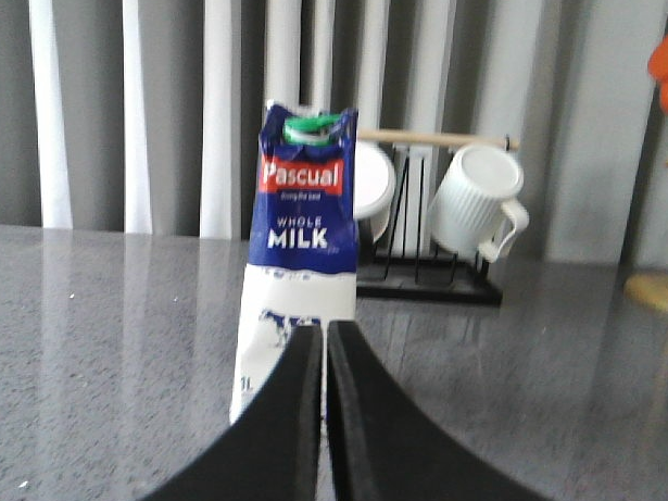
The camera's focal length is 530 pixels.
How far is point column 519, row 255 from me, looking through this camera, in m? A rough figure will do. About 0.84 m.
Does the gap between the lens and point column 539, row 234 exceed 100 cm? No.
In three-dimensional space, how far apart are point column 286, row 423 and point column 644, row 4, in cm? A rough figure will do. The distance is about 85 cm.
